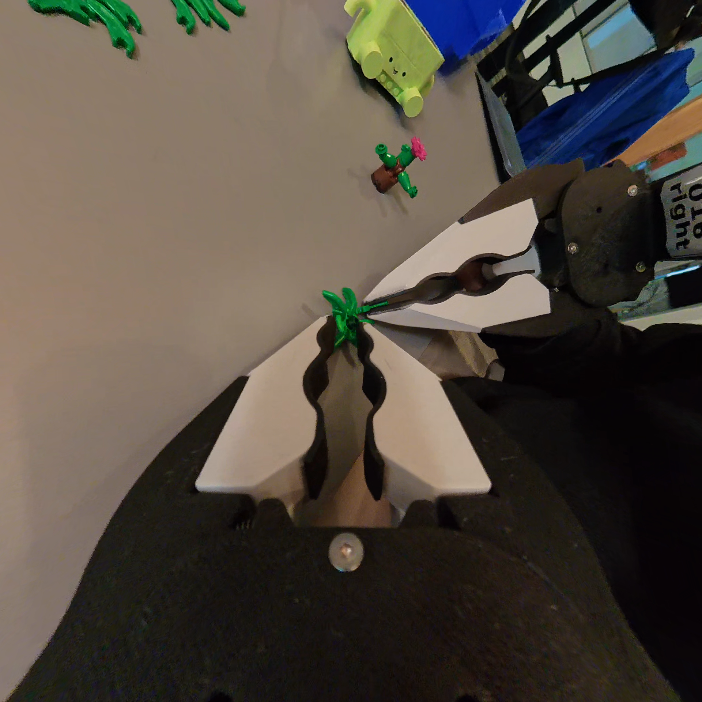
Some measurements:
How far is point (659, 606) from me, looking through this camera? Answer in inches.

5.8 in

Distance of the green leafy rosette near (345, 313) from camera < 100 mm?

no

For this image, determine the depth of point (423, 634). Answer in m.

0.042 m

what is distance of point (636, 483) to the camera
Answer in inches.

7.5 in

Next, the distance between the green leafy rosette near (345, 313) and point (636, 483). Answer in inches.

8.5 in

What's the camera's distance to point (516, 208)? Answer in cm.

15.5 cm

